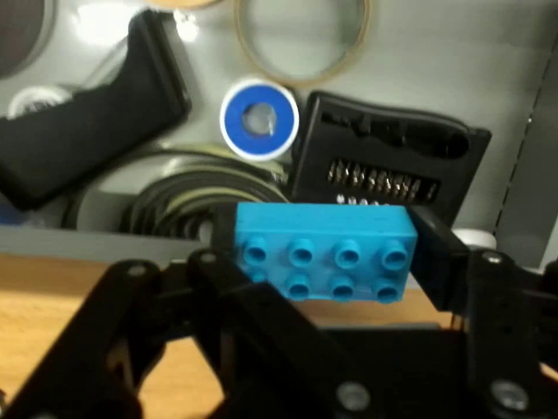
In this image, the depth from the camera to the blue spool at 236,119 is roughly 33 cm.
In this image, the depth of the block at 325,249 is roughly 15 cm.
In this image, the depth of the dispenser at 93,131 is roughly 32 cm.
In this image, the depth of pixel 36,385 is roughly 7 cm.
